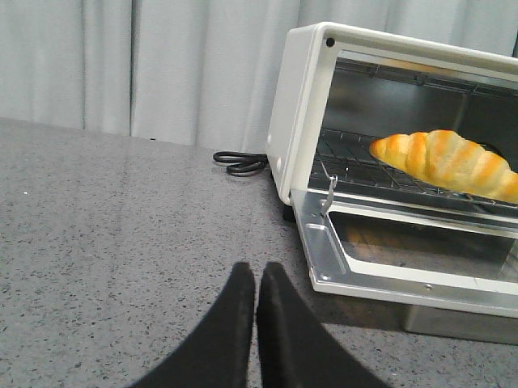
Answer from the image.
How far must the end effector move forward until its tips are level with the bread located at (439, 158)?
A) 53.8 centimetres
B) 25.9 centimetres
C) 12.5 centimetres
B
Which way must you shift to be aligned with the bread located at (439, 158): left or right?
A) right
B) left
A
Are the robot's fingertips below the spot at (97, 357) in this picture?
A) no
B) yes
A
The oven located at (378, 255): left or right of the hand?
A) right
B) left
A
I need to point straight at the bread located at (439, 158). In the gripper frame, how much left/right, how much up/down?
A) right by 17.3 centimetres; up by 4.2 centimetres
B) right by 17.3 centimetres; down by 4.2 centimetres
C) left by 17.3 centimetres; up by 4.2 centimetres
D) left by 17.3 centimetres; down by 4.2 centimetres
B
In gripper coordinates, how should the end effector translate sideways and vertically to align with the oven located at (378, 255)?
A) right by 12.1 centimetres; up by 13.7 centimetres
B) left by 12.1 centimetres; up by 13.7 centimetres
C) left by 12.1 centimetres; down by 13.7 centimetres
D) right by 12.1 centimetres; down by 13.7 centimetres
D
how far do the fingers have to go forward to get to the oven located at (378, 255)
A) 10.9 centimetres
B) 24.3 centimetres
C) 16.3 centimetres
B
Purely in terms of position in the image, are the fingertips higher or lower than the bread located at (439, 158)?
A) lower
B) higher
A
